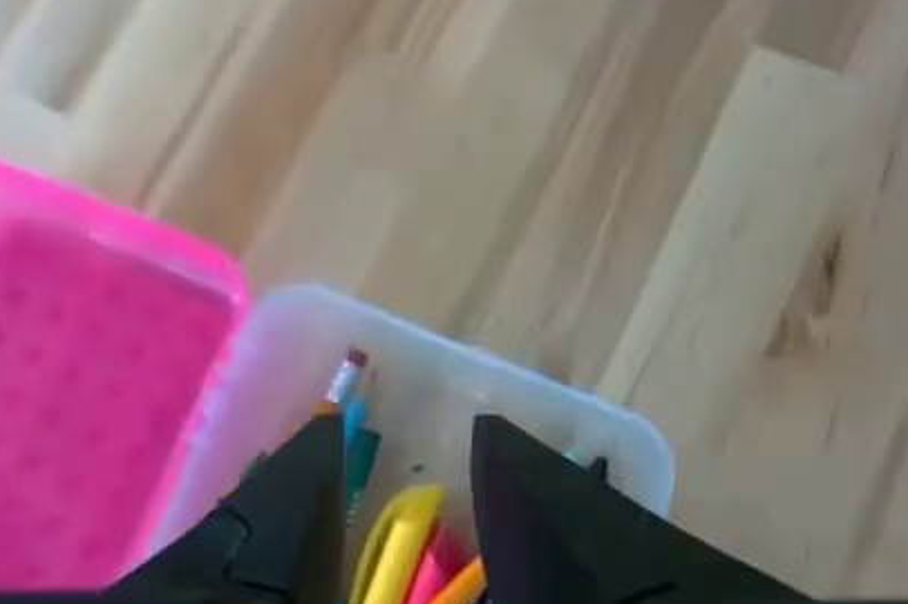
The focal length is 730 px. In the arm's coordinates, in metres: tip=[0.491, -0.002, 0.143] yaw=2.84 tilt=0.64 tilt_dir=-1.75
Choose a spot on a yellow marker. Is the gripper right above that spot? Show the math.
Yellow marker: pixel (408, 515)
Spot straight below the gripper: (420, 500)
Error right in the picture ≈ -0.004 m
Error up in the picture ≈ -0.004 m
Picture right, in the arm's axes = (cos(yaw), sin(yaw)) = (cos(2.84), sin(2.84)) = (-0.955, 0.297)
Picture up, in the arm's axes = (-sin(yaw), cos(yaw)) = (-0.297, -0.955)
Move = error right × picture right + error up × picture up = -0.004 × (-0.955, 0.297) + (-0.004) × (-0.297, -0.955) = (0.005, 0.003) m
Target = tip + move = (0.491, -0.002) + (0.005, 0.003) = (0.496, 0.001) m
Length of the move = √(0.005² + 0.003²) = 0.006 m
Lined up (within 0.02 m)? 0.006 < 0.02, so yes
